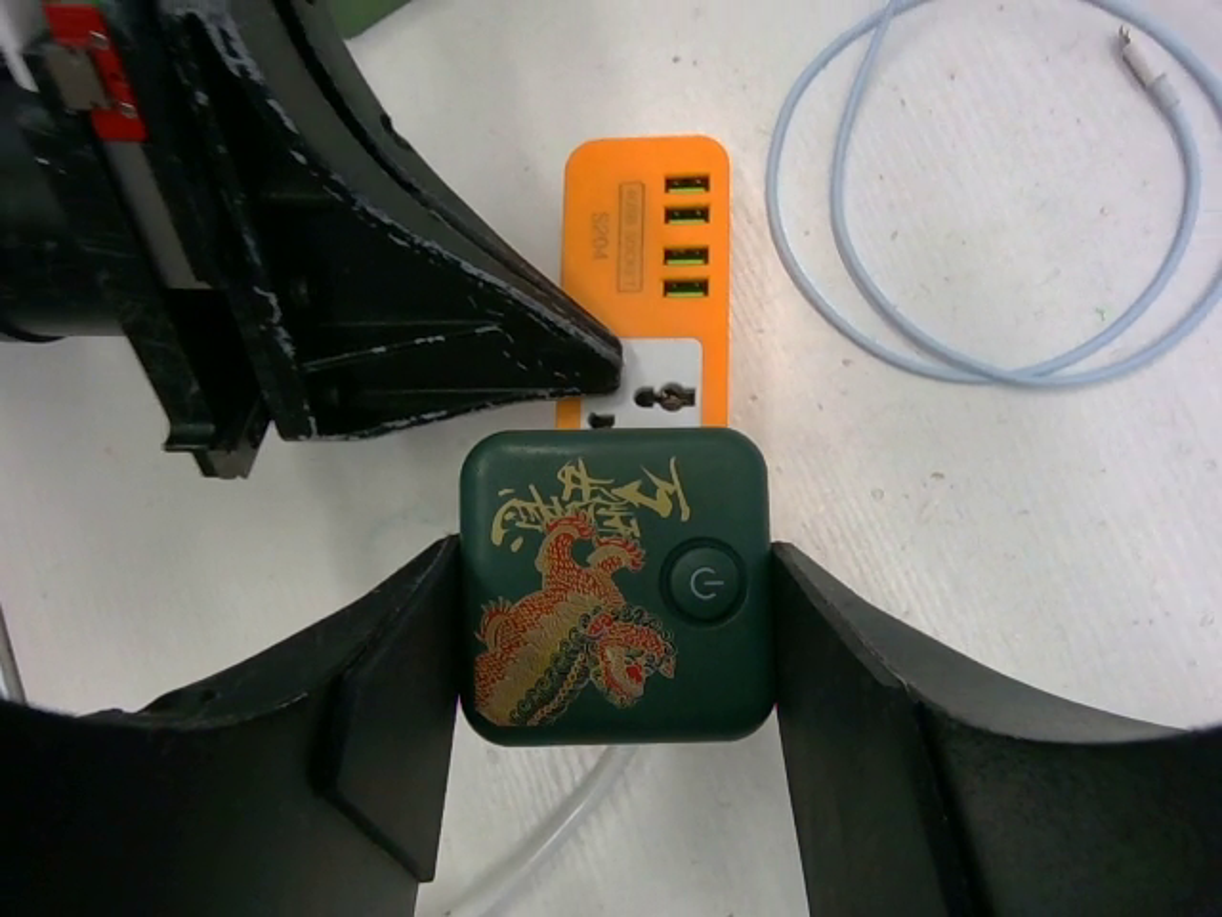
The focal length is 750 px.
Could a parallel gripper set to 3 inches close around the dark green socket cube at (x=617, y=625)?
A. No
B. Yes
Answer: B. Yes
